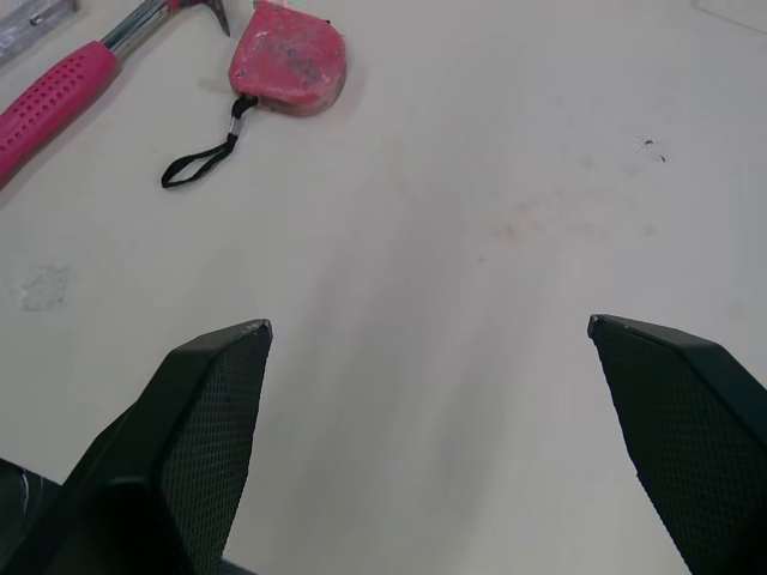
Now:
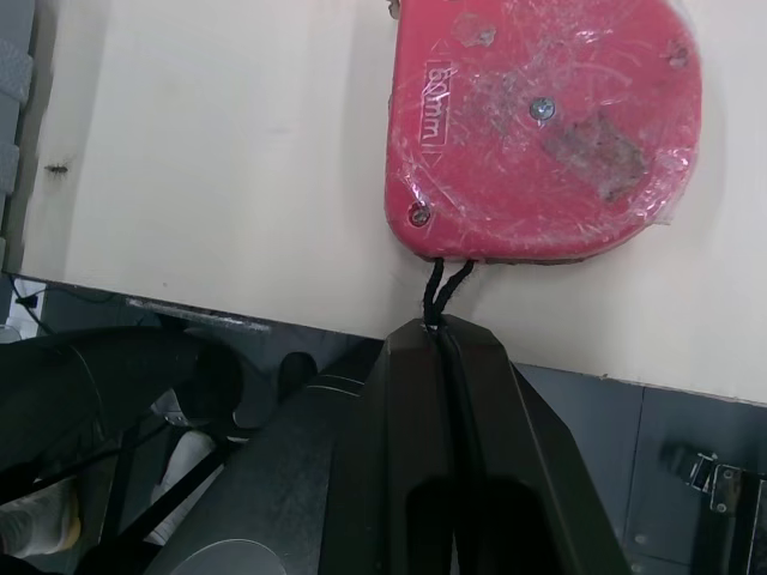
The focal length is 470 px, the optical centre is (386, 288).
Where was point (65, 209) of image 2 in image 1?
out of view
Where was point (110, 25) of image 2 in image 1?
out of view
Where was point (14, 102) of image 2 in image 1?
out of view
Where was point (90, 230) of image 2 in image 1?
out of view
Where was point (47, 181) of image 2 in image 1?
out of view
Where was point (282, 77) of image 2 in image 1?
out of view
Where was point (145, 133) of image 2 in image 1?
out of view
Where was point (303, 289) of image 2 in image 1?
out of view
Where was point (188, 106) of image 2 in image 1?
out of view
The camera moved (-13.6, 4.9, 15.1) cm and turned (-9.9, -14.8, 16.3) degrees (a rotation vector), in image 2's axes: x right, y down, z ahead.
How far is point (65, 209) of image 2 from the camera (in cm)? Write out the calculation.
In image 1: out of view, so can't triangulate
Depth by eye ≈ 13.3 cm
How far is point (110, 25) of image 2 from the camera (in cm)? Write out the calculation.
In image 1: out of view, so can't triangulate
Depth by eye ≈ 13.7 cm
